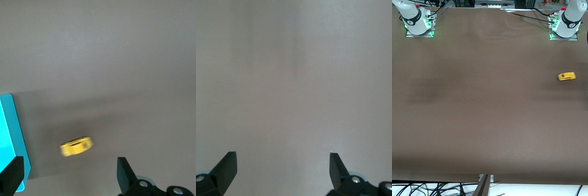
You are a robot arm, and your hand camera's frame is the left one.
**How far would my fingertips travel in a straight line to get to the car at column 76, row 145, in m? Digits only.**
0.372

